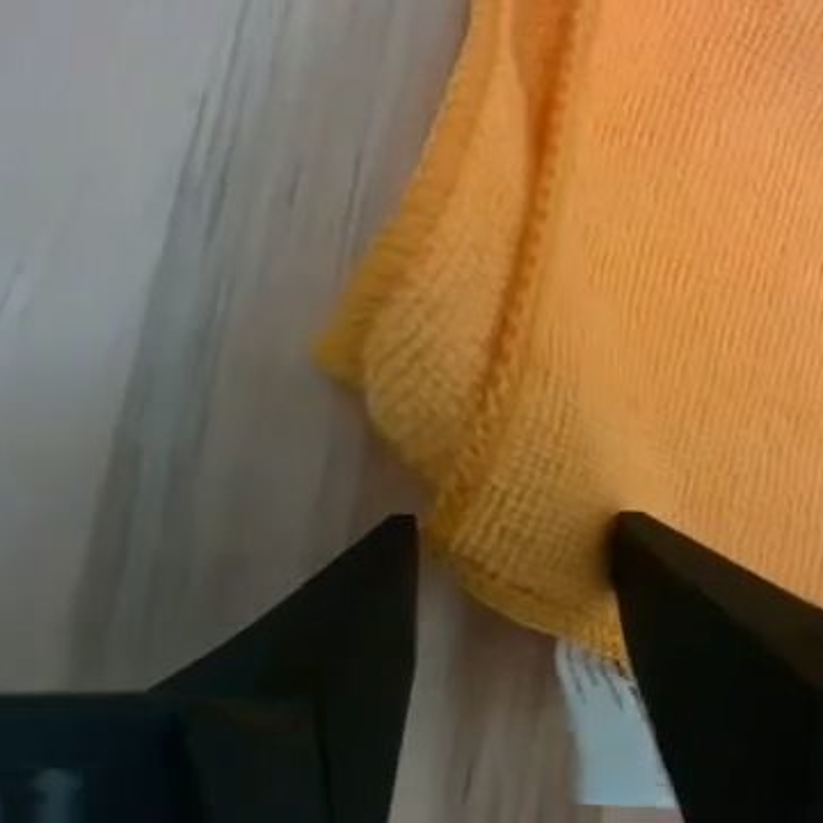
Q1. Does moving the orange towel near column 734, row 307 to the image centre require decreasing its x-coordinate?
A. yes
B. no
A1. A.

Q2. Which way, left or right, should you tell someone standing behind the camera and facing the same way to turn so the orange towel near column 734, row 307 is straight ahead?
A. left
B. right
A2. B.

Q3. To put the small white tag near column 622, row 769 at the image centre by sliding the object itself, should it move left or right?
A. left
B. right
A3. A.

